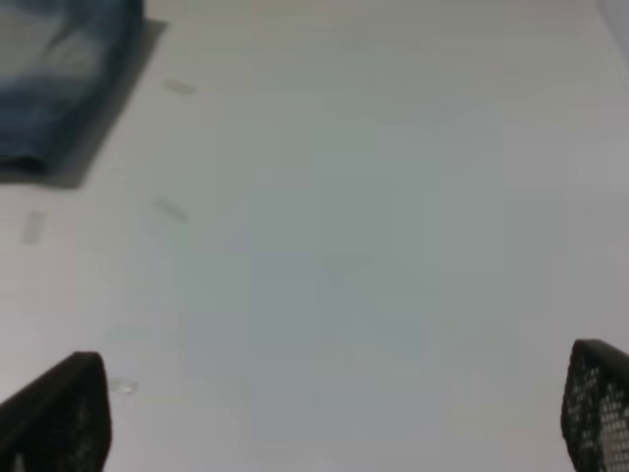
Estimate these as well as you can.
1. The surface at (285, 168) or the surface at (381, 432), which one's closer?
the surface at (381, 432)
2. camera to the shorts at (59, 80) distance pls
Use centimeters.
51 centimetres
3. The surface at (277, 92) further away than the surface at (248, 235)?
yes
